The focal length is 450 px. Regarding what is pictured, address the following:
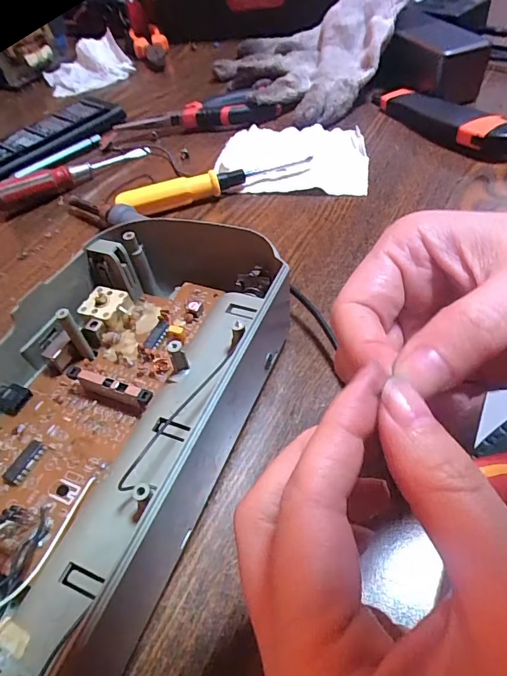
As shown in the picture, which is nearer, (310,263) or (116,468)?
(116,468)

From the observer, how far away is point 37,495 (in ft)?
0.610

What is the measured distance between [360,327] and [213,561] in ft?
0.391

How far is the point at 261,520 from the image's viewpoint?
0.365ft

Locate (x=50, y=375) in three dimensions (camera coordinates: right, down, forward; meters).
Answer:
(-0.104, 0.019, 0.229)

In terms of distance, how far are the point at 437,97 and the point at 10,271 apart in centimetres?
39.1

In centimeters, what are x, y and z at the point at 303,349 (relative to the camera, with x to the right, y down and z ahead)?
(2.8, 0.7, 25.5)

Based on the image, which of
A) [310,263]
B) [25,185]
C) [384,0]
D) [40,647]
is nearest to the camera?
[40,647]

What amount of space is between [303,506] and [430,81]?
1.455ft

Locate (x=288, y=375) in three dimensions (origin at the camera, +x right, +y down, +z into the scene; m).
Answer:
(0.019, 0.020, 0.244)

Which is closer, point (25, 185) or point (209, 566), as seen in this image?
point (209, 566)

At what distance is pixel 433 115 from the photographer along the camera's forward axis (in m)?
0.388

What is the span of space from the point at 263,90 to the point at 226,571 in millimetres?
428

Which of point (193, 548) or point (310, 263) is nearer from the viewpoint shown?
point (193, 548)

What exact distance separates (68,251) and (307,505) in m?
0.296

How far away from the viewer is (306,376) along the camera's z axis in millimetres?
242

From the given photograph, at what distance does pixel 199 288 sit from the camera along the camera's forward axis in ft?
0.847

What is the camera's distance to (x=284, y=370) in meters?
0.246

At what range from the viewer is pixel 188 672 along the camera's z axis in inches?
6.36

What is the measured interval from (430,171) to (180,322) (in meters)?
0.248

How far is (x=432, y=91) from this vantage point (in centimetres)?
41.5

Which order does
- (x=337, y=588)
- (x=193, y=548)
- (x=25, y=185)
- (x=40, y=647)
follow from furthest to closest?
(x=25, y=185) > (x=193, y=548) > (x=40, y=647) > (x=337, y=588)

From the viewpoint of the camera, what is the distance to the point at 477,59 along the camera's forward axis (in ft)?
1.284
